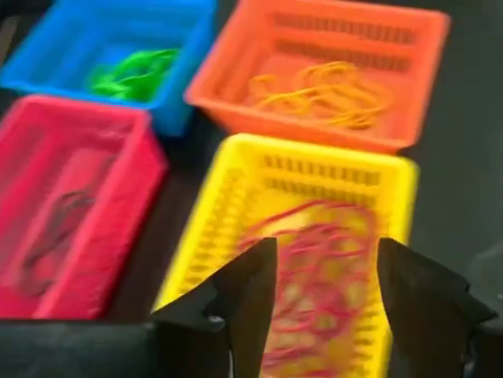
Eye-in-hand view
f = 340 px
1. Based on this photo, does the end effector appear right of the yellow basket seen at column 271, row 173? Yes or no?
Yes
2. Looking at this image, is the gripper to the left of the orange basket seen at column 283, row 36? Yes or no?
No
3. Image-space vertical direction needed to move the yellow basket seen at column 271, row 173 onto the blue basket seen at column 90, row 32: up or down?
Up
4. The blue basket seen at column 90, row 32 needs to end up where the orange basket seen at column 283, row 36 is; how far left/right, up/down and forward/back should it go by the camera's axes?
Right: 19.0 cm, down: 2.2 cm and back: 3.7 cm
